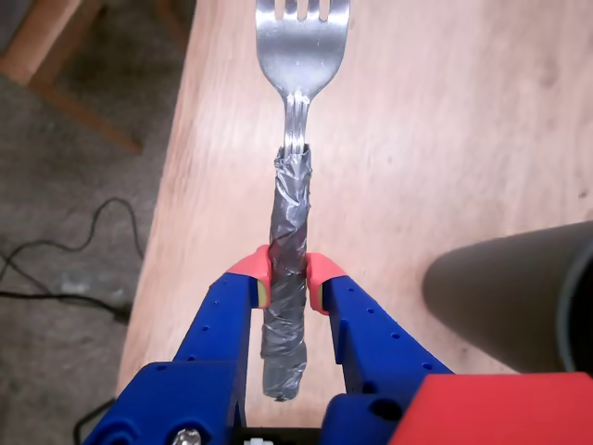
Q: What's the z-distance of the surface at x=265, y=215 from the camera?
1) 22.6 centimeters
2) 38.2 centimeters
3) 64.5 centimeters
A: 2) 38.2 centimeters
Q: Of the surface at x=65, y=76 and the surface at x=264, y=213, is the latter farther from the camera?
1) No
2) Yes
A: 1) No
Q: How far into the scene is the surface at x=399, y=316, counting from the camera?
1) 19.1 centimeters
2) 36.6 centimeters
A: 2) 36.6 centimeters
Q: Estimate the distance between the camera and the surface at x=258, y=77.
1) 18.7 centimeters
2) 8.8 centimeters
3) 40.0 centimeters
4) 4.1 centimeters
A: 3) 40.0 centimeters
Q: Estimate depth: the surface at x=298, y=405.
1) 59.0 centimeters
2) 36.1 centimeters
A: 2) 36.1 centimeters
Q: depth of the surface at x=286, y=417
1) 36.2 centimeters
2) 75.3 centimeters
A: 1) 36.2 centimeters
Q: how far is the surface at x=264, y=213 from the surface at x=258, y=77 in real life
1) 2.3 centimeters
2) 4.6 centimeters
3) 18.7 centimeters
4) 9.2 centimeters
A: 4) 9.2 centimeters
